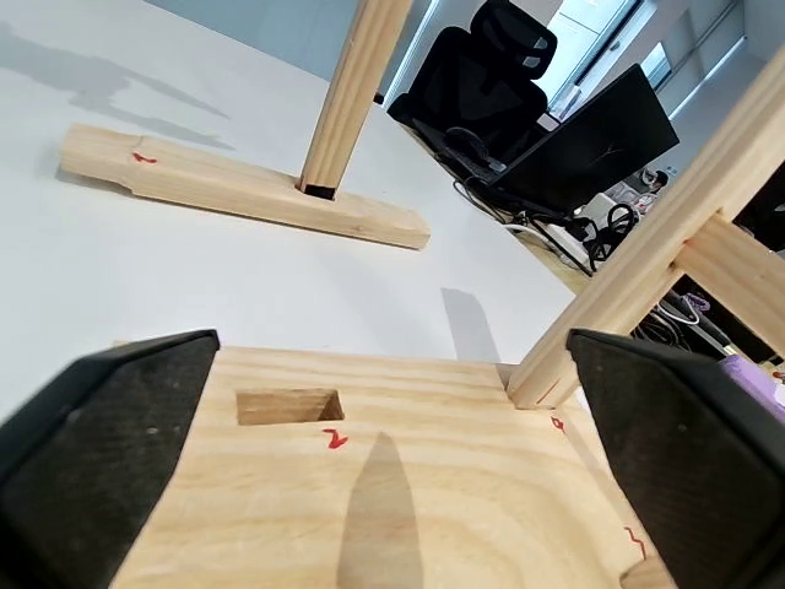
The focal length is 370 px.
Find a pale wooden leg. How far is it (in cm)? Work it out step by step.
Pixel: (377, 23)
Edge pixels: (330, 85), (371, 101)
Size in pixels = √((371 - 330)² + (101 - 85)²) = 44 px
True size ≈ 2.6 cm
Distance from the camera = focal length · true size / size in pixels = 370 · 2.6 / 44 = 21.9 cm
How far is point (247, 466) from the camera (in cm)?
10.5
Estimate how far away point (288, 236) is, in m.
0.25
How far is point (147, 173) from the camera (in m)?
0.19
